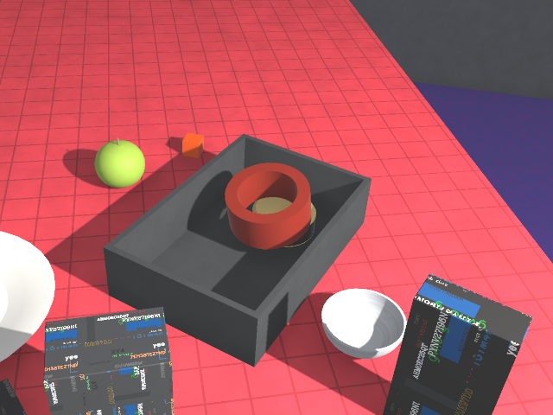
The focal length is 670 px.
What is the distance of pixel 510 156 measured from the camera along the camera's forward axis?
104.15 inches

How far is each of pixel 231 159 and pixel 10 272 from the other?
323mm

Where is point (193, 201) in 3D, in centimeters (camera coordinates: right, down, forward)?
(-10.9, -0.7, 88.1)

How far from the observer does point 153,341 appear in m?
0.536

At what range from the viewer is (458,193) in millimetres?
1007

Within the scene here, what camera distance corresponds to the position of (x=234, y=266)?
2.755 feet

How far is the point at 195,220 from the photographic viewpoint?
35.59 inches

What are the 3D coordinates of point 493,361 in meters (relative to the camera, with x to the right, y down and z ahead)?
(0.183, 0.130, 0.563)

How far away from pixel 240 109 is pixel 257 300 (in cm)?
47.0

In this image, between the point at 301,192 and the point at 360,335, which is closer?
the point at 360,335

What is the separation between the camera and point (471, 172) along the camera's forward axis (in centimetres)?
105.5

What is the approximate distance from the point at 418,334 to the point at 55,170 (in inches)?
24.44

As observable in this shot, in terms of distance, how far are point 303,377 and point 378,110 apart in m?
0.622

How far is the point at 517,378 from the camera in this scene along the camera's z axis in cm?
73.1

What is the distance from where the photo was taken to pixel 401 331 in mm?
740

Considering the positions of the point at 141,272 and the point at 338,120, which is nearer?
the point at 141,272

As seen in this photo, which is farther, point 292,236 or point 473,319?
point 292,236
